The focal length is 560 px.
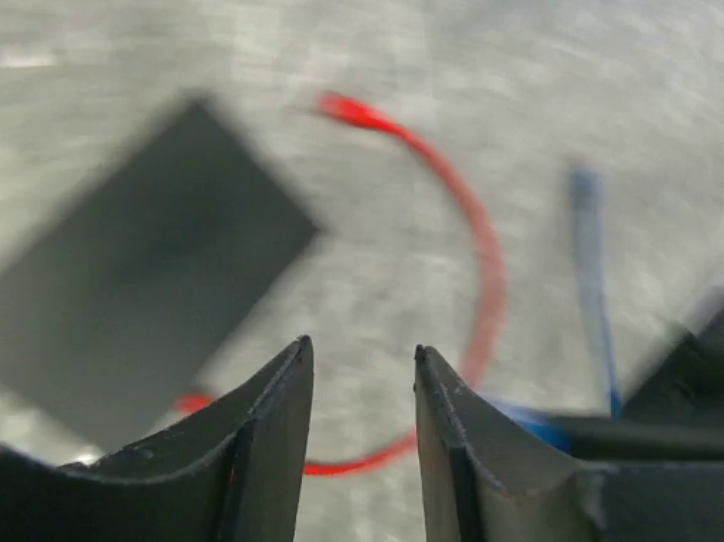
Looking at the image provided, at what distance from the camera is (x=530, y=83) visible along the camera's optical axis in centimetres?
40.9

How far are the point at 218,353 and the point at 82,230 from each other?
0.279 ft

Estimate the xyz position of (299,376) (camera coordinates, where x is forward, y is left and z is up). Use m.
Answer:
(0.126, 0.014, -0.024)

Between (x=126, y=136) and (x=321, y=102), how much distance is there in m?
0.11

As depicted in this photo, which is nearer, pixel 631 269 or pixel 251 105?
pixel 251 105

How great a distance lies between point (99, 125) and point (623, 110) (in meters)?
0.40

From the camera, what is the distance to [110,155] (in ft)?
0.91

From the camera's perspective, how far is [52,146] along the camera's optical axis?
0.27 m

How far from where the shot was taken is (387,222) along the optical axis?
356 mm

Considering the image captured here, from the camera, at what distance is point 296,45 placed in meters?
0.32

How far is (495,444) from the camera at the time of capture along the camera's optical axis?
3.19 inches

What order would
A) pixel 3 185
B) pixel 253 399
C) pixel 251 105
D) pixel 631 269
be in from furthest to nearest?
pixel 631 269, pixel 251 105, pixel 3 185, pixel 253 399

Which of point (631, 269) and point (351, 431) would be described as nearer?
point (351, 431)

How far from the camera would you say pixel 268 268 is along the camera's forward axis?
0.30 m

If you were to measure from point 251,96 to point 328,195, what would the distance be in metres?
0.07

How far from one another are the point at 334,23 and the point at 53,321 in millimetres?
220

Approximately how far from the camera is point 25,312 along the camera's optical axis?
9.52 inches

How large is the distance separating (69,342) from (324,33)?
0.702ft

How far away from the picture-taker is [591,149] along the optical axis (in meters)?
0.45

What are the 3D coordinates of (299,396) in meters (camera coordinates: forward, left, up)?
(0.127, 0.014, -0.029)

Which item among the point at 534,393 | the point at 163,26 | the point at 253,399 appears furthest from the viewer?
the point at 534,393

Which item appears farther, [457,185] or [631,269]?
[631,269]

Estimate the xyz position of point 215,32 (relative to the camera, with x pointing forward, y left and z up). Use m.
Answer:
(0.298, 0.076, 0.124)
